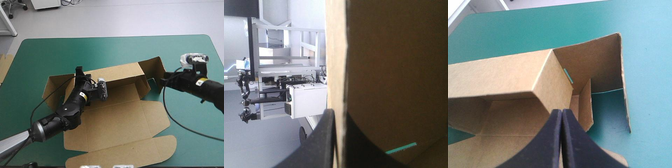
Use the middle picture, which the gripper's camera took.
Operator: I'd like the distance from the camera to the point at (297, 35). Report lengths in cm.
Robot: Roughly 382 cm.
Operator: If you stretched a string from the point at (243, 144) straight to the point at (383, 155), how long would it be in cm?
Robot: Roughly 363 cm.
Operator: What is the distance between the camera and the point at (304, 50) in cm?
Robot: Roughly 367 cm.
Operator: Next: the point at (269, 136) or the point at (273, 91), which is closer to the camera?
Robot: The point at (273, 91).
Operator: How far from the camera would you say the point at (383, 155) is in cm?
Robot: Roughly 7 cm.
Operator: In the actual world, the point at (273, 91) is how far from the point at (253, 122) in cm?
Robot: Roughly 147 cm.
